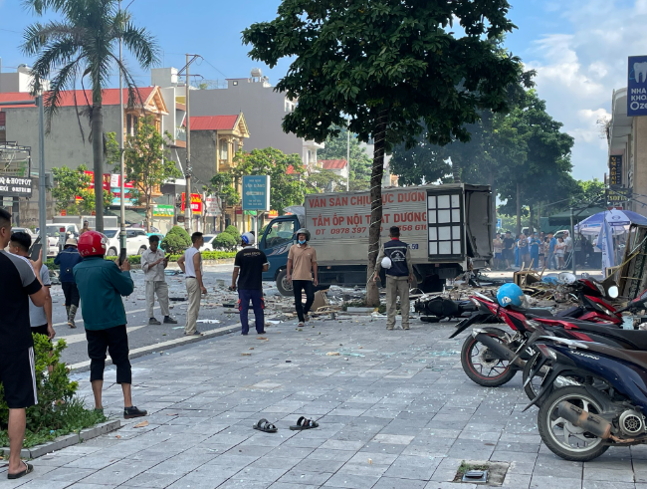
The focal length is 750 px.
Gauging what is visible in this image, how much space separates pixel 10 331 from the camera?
500cm

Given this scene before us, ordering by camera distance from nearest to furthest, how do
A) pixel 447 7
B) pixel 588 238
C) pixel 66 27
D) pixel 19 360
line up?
pixel 19 360 < pixel 447 7 < pixel 66 27 < pixel 588 238

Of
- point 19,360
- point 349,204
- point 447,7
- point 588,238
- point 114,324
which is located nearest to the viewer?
point 19,360

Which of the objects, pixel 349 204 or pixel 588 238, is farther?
pixel 588 238

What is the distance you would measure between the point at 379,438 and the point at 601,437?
5.42ft

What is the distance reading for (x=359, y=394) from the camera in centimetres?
757

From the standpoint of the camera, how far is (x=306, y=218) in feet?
71.1

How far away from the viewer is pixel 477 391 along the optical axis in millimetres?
7691

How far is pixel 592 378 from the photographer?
5461mm

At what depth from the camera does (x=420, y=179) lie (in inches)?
1635

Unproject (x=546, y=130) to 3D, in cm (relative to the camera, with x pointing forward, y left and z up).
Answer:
(5000, -1483, 753)

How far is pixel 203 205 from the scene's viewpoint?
202 feet

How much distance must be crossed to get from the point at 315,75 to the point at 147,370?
8.35 metres

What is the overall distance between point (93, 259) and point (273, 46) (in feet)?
33.3

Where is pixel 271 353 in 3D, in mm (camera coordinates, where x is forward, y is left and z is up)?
(10656, 739, -1535)

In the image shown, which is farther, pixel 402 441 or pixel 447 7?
pixel 447 7

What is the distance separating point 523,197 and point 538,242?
21528 millimetres

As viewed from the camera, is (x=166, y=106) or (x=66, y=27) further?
(x=166, y=106)

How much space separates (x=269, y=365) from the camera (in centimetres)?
955

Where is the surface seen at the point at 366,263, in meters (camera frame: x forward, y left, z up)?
(20.61, -1.18, -0.52)

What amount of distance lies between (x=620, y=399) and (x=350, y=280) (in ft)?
51.8

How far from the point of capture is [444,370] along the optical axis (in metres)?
8.94

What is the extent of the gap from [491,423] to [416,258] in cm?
1325
